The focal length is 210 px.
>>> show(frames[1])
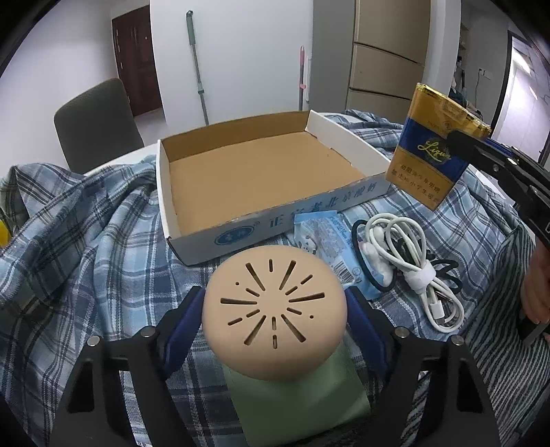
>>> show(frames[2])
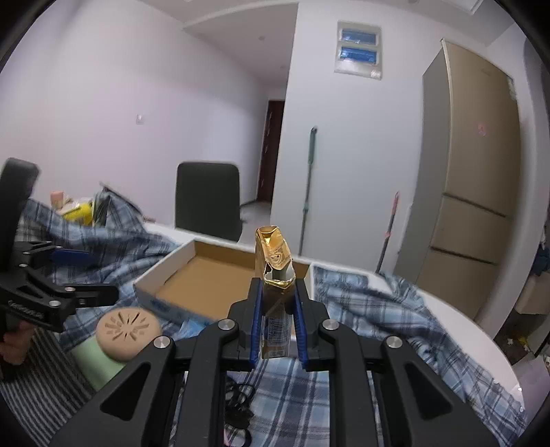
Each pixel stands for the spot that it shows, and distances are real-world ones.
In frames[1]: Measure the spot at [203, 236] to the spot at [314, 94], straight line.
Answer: approx. 138.5cm
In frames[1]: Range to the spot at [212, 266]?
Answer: approx. 16.9cm
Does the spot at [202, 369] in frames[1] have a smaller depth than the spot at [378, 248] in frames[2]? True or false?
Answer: true
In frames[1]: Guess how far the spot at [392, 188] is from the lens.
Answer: approx. 23.9cm
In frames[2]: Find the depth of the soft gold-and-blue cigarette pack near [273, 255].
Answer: approx. 11.5cm
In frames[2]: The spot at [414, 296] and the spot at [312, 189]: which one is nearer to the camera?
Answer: the spot at [414, 296]
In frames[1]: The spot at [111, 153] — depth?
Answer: approx. 70.5cm
